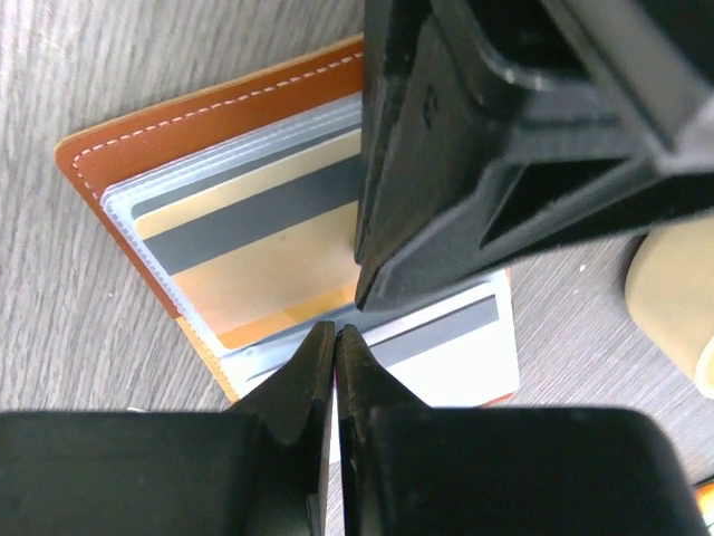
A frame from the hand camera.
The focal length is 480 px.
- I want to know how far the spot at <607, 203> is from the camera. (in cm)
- 8.7 centimeters.
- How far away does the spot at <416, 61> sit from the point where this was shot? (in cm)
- 6.4 centimeters.
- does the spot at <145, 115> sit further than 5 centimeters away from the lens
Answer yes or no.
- Yes.
